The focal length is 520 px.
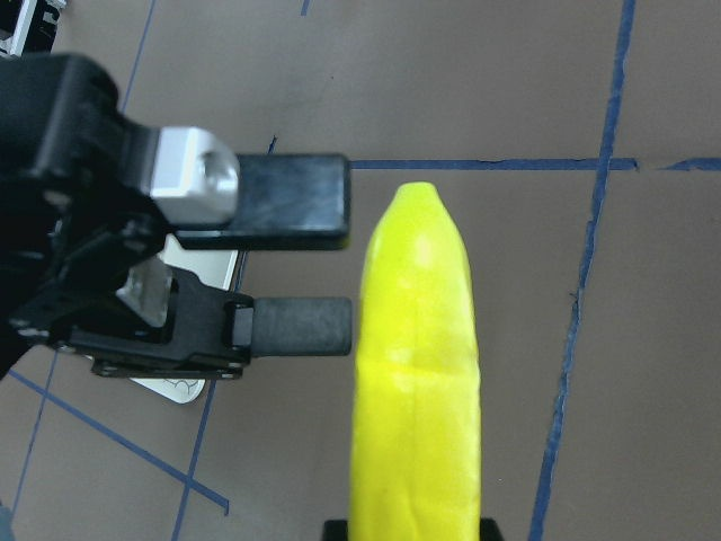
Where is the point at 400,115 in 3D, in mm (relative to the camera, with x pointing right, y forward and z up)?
(41, 554, 163)

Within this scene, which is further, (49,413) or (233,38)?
(49,413)

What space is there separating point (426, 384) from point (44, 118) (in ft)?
0.37

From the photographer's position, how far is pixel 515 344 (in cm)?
43.4

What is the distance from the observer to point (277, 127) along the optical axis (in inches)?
26.12

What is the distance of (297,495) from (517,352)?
27.0 cm

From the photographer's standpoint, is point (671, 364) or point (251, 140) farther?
point (251, 140)

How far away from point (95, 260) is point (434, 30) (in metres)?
0.50

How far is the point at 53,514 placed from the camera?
30.59 inches

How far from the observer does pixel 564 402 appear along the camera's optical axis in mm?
402

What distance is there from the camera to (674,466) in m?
0.35

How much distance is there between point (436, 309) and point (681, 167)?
1.131 feet

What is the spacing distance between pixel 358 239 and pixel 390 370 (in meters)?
0.42

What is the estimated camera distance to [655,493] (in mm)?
357

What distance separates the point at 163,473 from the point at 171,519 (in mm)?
54

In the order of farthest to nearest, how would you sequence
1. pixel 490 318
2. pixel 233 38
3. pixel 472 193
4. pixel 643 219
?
pixel 233 38, pixel 472 193, pixel 490 318, pixel 643 219

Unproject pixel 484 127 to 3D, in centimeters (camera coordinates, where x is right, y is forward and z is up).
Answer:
(11.6, 49.1, 13.3)

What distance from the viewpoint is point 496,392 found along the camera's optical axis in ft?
1.43

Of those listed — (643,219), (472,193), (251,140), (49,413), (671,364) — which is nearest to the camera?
(671,364)

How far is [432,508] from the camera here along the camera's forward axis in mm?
124

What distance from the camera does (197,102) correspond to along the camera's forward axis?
2.564ft

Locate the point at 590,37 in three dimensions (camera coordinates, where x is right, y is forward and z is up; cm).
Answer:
(19.8, 45.0, 20.0)

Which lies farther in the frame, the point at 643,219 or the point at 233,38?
the point at 233,38
